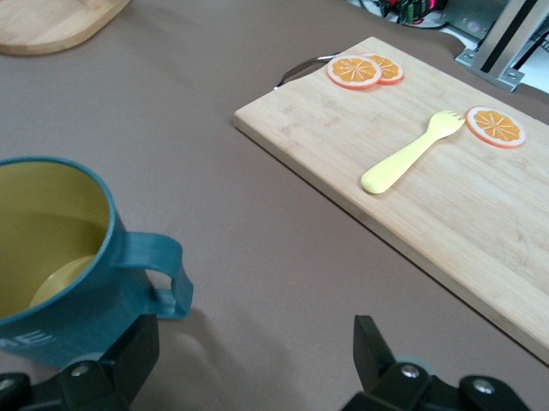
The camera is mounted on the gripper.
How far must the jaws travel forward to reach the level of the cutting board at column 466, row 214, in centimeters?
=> Around 10.7 centimeters to go.
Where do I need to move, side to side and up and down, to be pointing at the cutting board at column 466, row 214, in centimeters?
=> Slide 16.2 centimeters to the right and 4.9 centimeters up.
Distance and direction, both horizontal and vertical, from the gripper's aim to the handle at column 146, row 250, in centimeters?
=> Slide 4.8 centimeters to the left and 4.5 centimeters up.
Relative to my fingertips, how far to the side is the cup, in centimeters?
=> 6.6 centimeters to the left, approximately.
